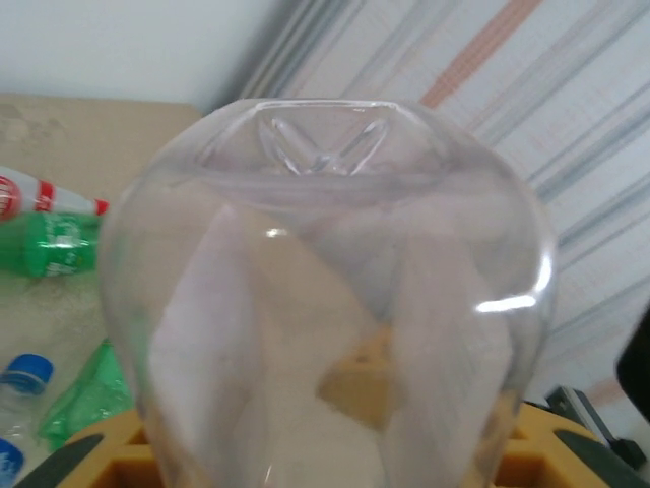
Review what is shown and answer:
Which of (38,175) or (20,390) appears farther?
(38,175)

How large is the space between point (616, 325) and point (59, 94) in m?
0.88

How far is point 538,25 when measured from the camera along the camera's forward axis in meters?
0.54

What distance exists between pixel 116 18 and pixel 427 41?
1.474ft

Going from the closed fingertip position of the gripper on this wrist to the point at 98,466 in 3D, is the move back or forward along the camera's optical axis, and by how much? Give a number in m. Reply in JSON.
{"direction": "back", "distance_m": 0.037}

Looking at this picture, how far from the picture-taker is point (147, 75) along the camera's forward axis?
0.64 metres

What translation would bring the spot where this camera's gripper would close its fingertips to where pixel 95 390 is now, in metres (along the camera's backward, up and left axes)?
(-0.201, -0.078, 0.170)

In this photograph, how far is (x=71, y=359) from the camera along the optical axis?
35.1cm

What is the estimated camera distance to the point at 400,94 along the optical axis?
0.65 m

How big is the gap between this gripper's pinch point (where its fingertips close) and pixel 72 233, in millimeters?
354

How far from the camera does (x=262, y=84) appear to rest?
753 millimetres

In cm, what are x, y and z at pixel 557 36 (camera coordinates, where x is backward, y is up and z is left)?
(-53.6, 28.1, -32.4)

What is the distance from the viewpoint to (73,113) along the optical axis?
54.4 centimetres

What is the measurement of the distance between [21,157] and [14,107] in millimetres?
89

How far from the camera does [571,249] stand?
0.59m

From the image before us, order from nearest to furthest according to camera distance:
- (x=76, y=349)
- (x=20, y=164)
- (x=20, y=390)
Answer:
(x=20, y=390), (x=76, y=349), (x=20, y=164)

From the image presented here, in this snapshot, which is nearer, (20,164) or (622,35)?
(20,164)

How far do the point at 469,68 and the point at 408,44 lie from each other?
0.10 meters

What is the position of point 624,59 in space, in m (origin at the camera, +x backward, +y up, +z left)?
(-0.509, 0.236, -0.394)

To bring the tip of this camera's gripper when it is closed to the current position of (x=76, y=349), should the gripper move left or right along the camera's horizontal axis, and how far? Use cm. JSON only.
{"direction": "left", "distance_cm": 22.5}

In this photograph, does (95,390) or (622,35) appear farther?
(622,35)

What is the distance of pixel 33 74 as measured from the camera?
1.659ft

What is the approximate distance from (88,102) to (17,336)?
0.39 m

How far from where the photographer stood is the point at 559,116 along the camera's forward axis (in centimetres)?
55.8

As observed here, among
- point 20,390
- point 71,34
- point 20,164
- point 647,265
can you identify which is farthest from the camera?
point 647,265

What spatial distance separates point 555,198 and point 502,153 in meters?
0.10

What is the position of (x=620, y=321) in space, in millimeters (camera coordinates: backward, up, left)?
(-585, -120, -448)
